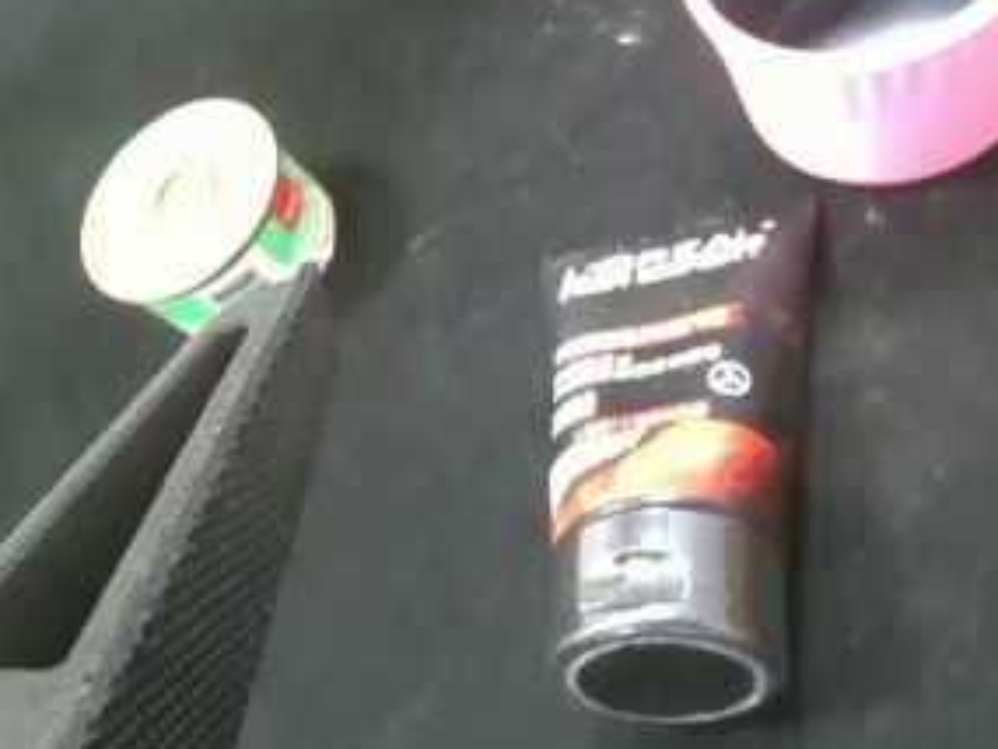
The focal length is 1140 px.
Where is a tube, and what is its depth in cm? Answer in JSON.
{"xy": [681, 309], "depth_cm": 27.3}
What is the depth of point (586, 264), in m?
0.306
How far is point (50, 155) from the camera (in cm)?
41.1
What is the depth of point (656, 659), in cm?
23.1
